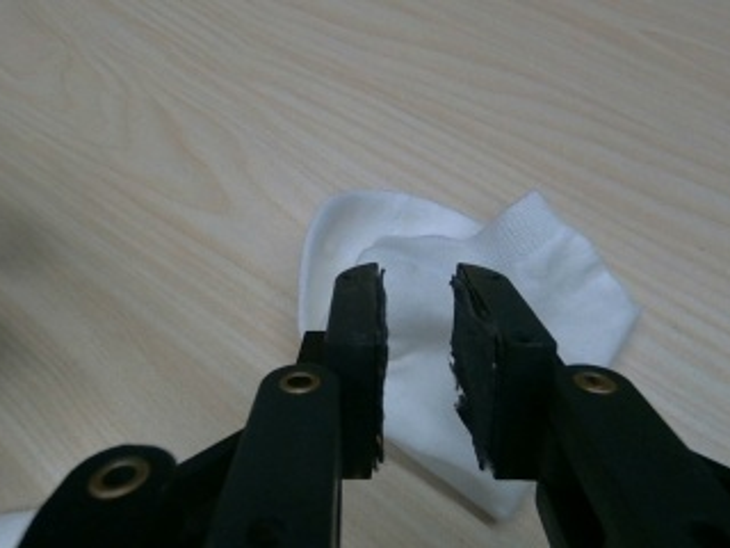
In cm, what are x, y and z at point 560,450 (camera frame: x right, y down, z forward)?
(2.7, 2.5, 6.8)

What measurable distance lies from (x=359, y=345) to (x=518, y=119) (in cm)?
16.5

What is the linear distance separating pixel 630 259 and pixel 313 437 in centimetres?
15.6

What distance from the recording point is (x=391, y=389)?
0.489 feet

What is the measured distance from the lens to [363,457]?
0.08 m

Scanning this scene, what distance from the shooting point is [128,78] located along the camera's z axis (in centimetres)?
22.4

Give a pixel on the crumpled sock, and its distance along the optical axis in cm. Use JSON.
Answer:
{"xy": [562, 284], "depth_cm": 15.4}

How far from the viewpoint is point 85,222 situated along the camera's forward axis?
0.625 feet

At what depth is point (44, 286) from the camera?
0.18 m

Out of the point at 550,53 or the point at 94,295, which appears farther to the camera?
the point at 550,53

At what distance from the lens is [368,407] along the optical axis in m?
0.08

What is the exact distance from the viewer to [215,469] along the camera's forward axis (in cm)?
6.6

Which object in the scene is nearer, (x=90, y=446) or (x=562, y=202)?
(x=90, y=446)

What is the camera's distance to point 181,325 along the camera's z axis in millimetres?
171

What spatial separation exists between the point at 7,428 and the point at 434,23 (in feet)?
0.77

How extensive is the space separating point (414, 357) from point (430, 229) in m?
0.05

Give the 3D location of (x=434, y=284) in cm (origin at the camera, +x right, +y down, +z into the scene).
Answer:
(2.1, 0.3, 15.2)

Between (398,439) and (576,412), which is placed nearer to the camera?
(576,412)
